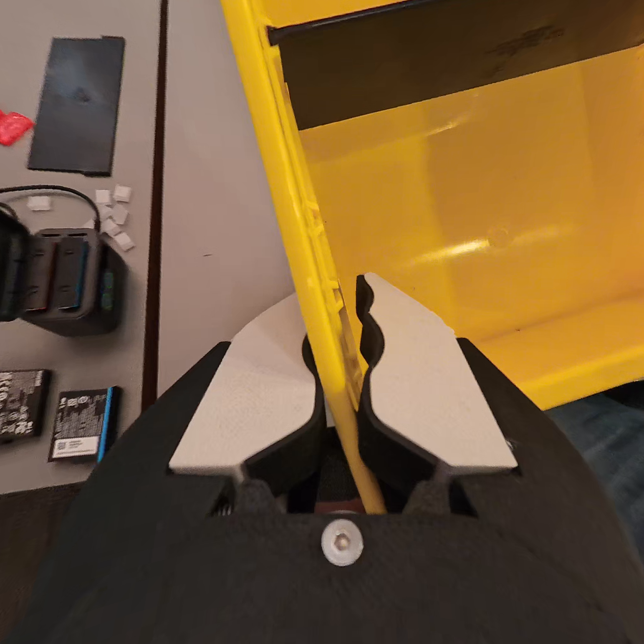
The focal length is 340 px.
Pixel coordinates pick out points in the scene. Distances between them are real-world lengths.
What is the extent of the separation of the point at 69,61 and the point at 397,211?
1.463 ft

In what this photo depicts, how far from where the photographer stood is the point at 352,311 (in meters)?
0.175

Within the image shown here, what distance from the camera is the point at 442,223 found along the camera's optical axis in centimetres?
17.3

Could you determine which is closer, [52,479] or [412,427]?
[412,427]

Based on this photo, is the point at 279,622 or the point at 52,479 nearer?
the point at 279,622

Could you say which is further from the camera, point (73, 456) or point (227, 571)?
point (73, 456)

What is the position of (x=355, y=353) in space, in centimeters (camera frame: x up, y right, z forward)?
(-1.1, 1.3, 12.0)

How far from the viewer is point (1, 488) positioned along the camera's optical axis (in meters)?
0.264

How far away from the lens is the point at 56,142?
0.351 meters

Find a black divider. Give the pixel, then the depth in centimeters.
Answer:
(464, 51), 12.1 centimeters

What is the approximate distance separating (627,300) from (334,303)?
0.192 meters

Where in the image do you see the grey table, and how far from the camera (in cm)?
(212, 168), 35.0 cm

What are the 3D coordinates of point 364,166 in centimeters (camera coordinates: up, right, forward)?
(7.8, 2.2, 16.3)

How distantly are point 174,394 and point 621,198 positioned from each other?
237 mm

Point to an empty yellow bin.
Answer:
[507, 211]

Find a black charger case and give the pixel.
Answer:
(69, 282)

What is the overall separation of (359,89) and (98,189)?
1.041ft

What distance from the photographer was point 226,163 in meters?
0.354

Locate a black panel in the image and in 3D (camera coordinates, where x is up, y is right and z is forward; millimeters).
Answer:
[77, 103], at (233, -257, 367)

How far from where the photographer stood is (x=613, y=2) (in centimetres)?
11.2

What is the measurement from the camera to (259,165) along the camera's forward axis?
35.7cm

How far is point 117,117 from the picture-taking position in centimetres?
36.9
